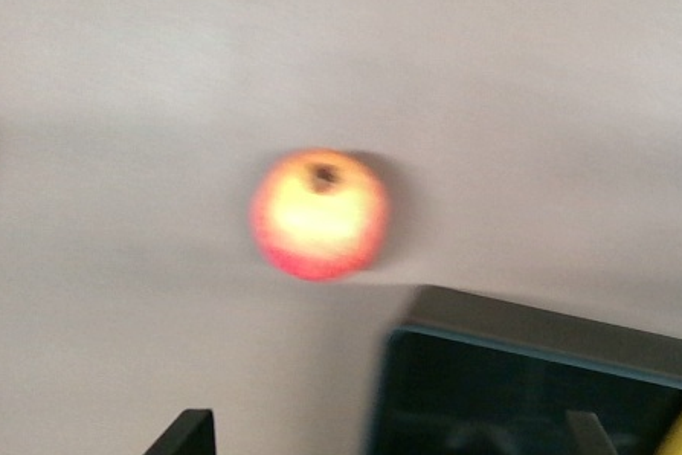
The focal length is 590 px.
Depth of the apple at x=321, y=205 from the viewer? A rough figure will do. 321 millimeters
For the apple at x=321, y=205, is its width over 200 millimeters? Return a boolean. false
